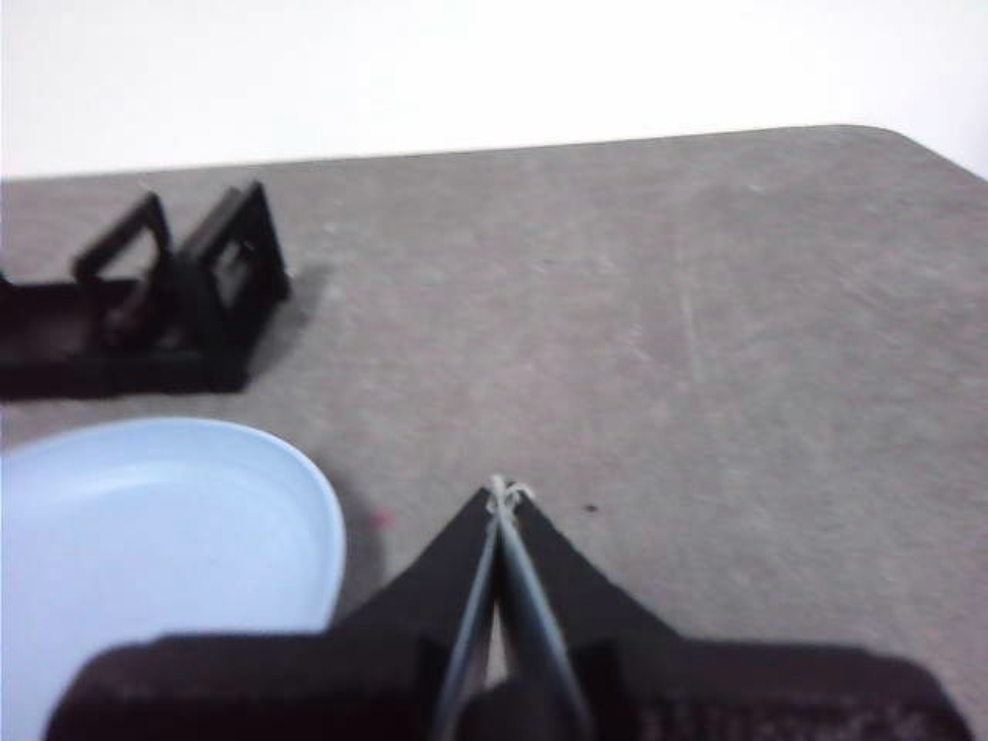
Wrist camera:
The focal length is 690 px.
Pointing the fingers straight at the blue plate near column 155, row 541 calls for a shift of 14.6 cm left and 10.0 cm down.
To be level with the blue plate near column 155, row 541, the gripper must still advance 13.1 cm.
